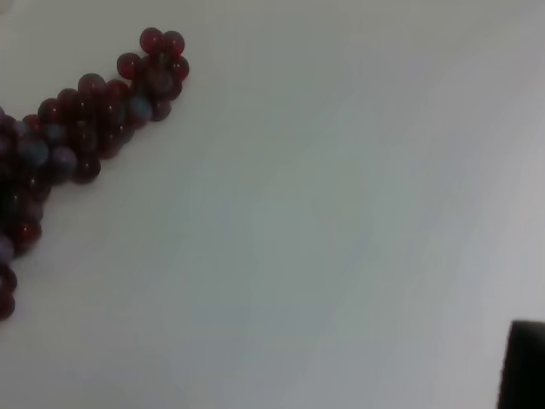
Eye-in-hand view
**Question:** How far is the grapes at x=23, y=180 from where the picture was taken? Round it.
**Answer:** 0.41 meters

**Question:** Camera distance of the point at x=434, y=361? Round it.
**Answer:** 0.38 meters

**Question:** Quick one: depth of the point at x=393, y=376? Round it.
**Answer:** 0.38 meters

**Question:** Camera distance of the point at x=346, y=272? Round it.
**Answer:** 0.42 meters

**Question:** Would the point at x=429, y=65 be farther from the viewpoint than the point at x=41, y=112?
**Answer:** yes

